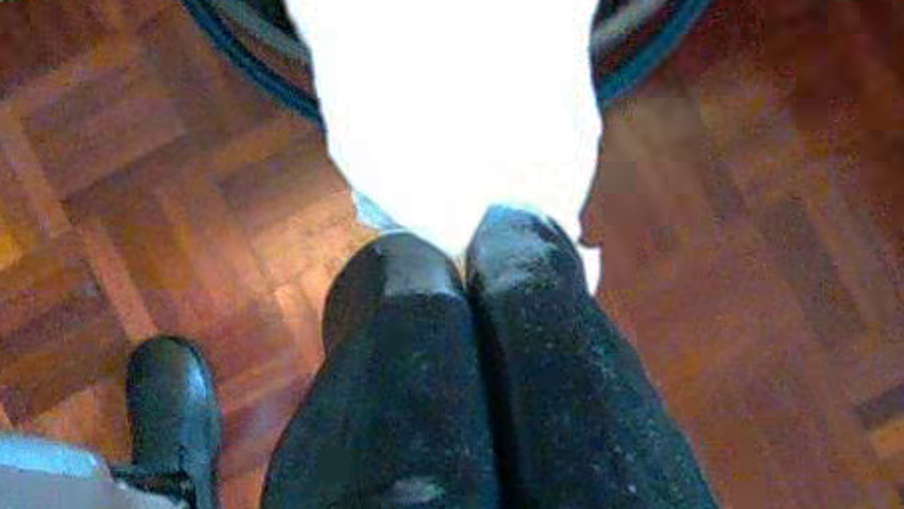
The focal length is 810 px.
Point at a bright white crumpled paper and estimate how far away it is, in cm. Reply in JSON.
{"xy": [442, 52], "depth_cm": 10.7}
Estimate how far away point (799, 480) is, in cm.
64.5
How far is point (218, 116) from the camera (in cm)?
64.8
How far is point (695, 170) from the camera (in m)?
0.64
